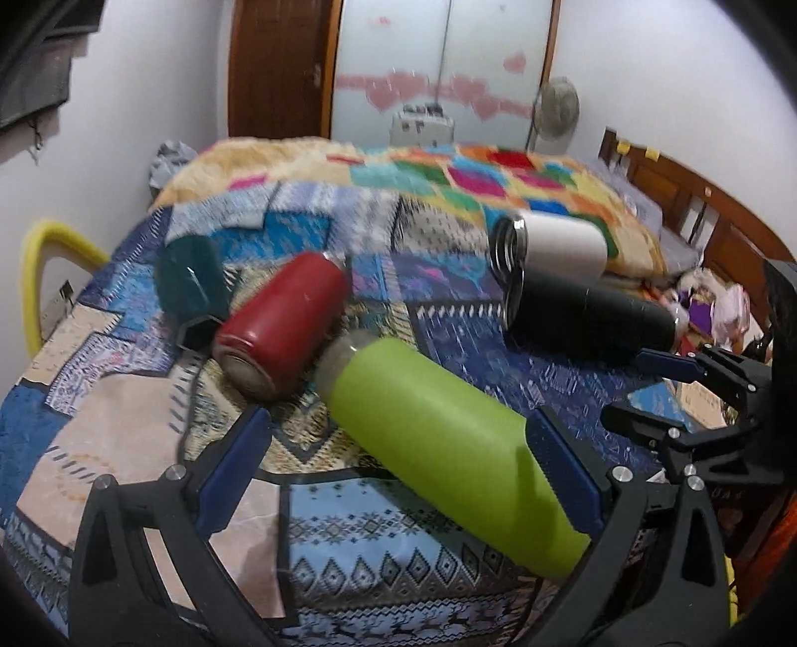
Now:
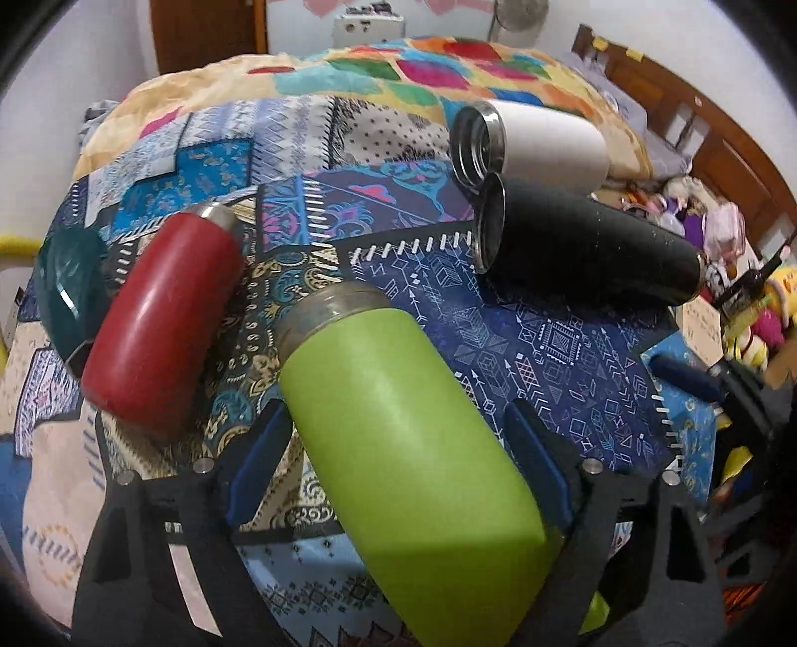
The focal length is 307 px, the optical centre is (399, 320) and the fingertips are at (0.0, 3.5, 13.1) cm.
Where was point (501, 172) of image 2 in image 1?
[523, 262]
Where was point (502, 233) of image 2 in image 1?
[520, 301]
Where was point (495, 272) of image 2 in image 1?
[515, 329]
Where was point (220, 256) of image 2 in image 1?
[336, 284]
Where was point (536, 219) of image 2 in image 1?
[543, 291]
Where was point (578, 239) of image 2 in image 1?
[575, 306]
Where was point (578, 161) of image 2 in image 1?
[582, 254]
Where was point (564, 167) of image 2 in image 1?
[570, 258]
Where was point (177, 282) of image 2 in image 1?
[310, 292]
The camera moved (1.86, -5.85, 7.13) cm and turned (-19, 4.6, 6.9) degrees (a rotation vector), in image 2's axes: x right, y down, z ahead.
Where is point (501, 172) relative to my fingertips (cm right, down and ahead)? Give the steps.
Same point in image 1: (523, 262)
Lens distortion: too large to triangulate
Depth ≈ 19.1 cm
Right of the camera ≈ 7.2 cm
Down from the camera ≈ -10.5 cm
Offset = (right, down, depth) − fingertips = (7.2, -10.5, 19.1) − (0.0, 3.5, 13.1) = (7.2, -14.0, 6.0) cm
Between the fingers? no
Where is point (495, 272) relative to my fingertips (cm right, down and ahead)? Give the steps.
Same point in image 1: (515, 329)
Lens distortion: small
Corrected for the turn = (515, 329) rotated by (19, -4.6, -6.9) degrees = (487, 212)
Shift in y = 212 − 272 = -60 px
Pixels from centre = 212 − 320 = -108 px
Depth = (focal length × move down − pixels from centre × move ahead) ÷ shift = (307 × (-5.85) − (-108) × 7.13) ÷ (-60) = (-1795.95 − (-770.04)) ÷ (-60) = -1025.91 ÷ (-60) = 17.1 cm
Right of the camera ≈ 5.7 cm
Down from the camera ≈ -2.8 cm
Offset = (right, down, depth) − fingertips = (5.7, -2.8, 17.1) − (0.0, 3.5, 13.1) = (5.7, -6.3, 4.0) cm
Between the fingers? no
